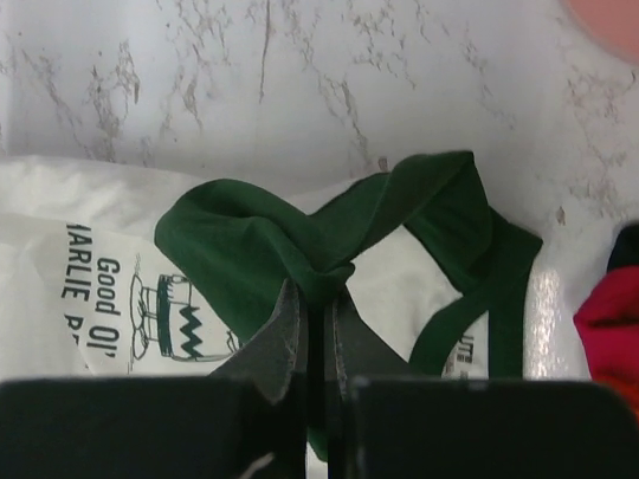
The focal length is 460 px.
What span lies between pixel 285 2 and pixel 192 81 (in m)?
0.108

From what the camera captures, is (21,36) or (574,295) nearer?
(574,295)

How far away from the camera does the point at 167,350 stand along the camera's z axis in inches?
17.60

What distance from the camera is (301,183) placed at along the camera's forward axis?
1.240 ft

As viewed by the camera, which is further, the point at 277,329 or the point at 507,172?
the point at 507,172

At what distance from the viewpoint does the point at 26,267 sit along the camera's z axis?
512mm

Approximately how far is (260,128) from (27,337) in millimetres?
370

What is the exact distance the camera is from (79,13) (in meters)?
0.453

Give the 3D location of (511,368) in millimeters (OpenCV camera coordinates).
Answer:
(137, 92, 328)

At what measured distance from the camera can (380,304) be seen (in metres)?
0.362

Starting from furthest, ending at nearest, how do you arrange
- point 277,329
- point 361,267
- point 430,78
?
point 361,267
point 430,78
point 277,329

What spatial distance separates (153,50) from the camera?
423 millimetres

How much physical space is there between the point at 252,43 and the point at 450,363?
302 mm

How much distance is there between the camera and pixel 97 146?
45.8 centimetres

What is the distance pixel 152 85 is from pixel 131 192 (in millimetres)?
111

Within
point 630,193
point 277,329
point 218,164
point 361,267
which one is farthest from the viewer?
point 218,164

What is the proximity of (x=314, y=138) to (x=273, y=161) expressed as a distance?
4.0 cm

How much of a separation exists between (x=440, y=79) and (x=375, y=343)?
0.283 metres

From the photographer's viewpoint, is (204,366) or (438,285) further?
(204,366)

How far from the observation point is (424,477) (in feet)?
0.099

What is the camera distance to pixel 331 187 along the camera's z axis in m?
0.363

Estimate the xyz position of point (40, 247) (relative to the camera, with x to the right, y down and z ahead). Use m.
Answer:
(-0.302, 0.009, 0.501)

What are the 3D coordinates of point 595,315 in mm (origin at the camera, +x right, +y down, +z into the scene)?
(167, 46, 277)
